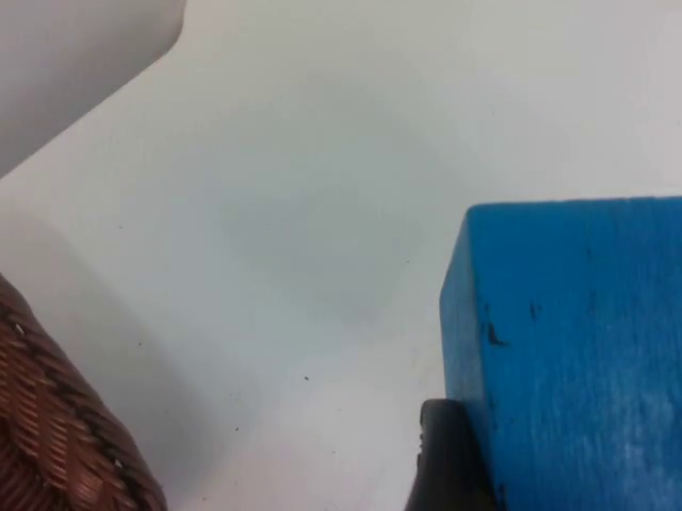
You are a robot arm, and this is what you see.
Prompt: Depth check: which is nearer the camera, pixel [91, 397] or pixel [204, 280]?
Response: Pixel [91, 397].

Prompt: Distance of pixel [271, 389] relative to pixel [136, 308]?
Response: 8.5 centimetres.

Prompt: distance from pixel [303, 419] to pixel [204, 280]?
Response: 9.5 centimetres.

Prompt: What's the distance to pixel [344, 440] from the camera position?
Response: 31.7 centimetres.

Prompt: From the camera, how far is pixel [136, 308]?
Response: 34.8 centimetres.

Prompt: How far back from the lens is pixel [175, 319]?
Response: 34.5 centimetres.

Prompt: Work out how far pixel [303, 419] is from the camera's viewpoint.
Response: 32.1 centimetres.

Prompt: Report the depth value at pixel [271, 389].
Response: 32.9 centimetres.

